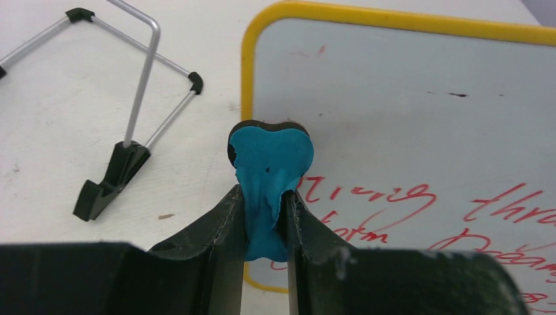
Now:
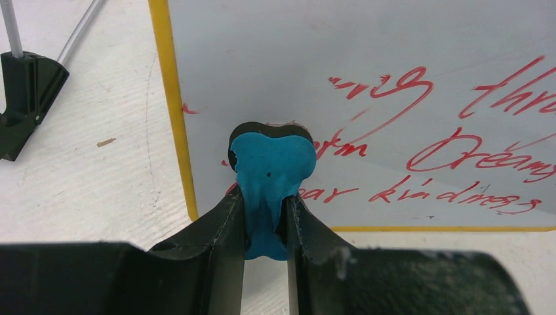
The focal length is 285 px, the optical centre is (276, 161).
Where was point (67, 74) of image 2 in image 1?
[149, 155]
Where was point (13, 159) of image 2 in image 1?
[94, 219]
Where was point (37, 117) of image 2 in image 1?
[121, 188]
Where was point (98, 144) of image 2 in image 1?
[159, 217]
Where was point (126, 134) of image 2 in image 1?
[182, 212]
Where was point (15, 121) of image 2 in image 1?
[107, 192]
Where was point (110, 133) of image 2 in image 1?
[170, 209]
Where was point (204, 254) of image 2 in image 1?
on the gripper
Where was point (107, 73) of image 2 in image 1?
[179, 159]
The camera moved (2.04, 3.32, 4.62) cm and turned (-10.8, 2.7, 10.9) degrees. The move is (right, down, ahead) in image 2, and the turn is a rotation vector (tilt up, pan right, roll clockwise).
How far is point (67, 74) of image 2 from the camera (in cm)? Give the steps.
Same point in image 1: (149, 155)
Lens distortion: small
Corrected for the turn = (149, 155) rotated by (10.8, -2.7, -10.9) degrees = (127, 127)
Parallax in x = 127 - 67 = 60 px
Pixels from centre = 127 - 276 = -149 px
Depth = (focal length * move right - pixels from centre * move ahead) / parallax = (285 * 2.04 - (-149) * 4.62) / 60 = (581.4 - (-688.38)) / 60 = 1269.78 / 60 = 21.2 cm
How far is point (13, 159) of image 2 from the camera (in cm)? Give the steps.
Same point in image 1: (94, 219)
Lens distortion: small
Corrected for the turn = (94, 219) rotated by (10.8, -2.7, -10.9) degrees = (90, 200)
Parallax in x = 90 - 13 = 77 px
Pixels from centre = 90 - 276 = -186 px
Depth = (focal length * move right - pixels from centre * move ahead) / parallax = (285 * 2.04 - (-186) * 4.62) / 77 = (581.4 - (-859.32)) / 77 = 1440.72 / 77 = 18.7 cm
